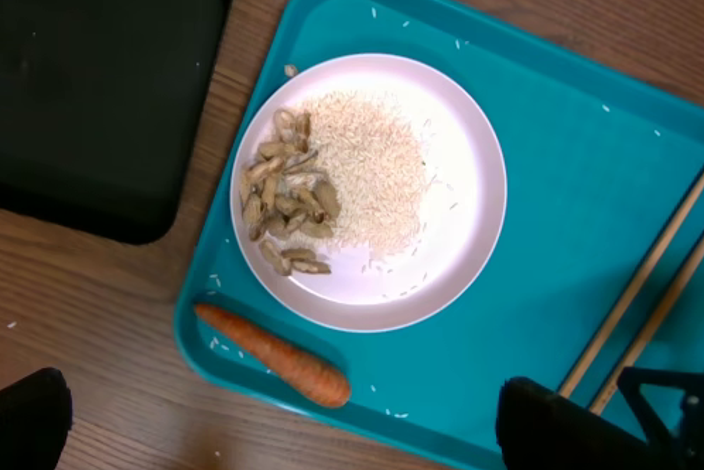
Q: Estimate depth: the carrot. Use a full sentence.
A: Looking through the camera, the carrot is about 0.320 metres away.
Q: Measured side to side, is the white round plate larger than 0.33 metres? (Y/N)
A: N.
